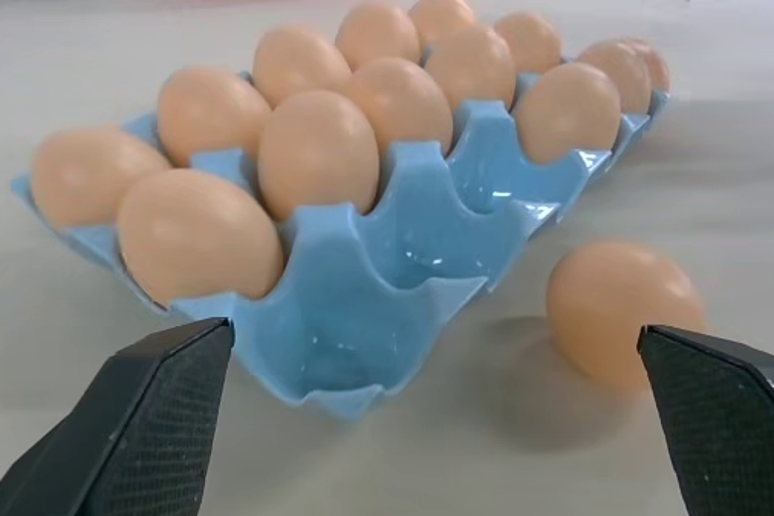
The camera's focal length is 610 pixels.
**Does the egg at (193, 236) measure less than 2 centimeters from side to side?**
No.

